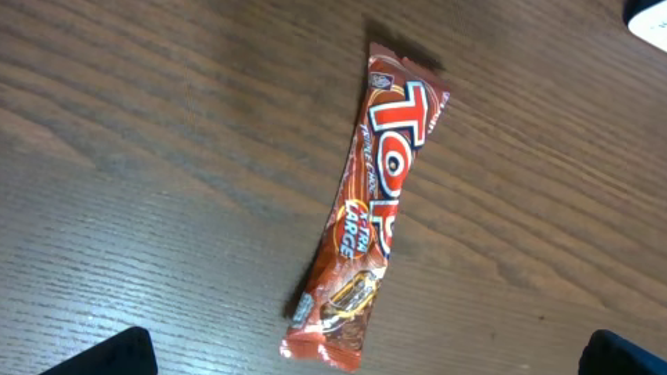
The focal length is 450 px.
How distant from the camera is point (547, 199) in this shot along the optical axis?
0.288m

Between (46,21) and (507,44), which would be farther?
(507,44)

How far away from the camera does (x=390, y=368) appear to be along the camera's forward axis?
0.277 m

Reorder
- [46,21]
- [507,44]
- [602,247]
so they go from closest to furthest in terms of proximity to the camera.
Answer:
[46,21]
[507,44]
[602,247]

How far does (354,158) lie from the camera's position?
0.818 feet

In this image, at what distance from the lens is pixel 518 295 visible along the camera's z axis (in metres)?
0.291

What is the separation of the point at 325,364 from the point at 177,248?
11.0 centimetres

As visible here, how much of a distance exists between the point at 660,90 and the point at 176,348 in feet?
1.161

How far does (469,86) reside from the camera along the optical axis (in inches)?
10.49

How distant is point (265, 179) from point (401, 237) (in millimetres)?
88

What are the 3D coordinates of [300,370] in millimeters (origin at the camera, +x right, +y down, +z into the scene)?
(-19, 108, 264)

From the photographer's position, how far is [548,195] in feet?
0.944

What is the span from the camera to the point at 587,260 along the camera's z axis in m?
0.301

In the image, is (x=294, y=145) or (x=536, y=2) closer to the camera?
(x=294, y=145)

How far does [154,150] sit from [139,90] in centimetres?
3.0

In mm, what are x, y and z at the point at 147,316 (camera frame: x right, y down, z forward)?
(-98, 68, 241)

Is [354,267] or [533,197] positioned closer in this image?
[354,267]

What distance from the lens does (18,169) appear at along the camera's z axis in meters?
0.221

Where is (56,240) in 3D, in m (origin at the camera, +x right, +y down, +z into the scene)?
(-0.136, 0.026, 0.228)

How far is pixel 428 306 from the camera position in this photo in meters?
0.277

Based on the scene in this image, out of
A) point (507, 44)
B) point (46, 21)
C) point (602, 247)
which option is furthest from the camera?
point (602, 247)

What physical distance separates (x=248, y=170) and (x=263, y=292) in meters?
0.069

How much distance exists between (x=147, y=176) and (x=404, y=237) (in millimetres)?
145
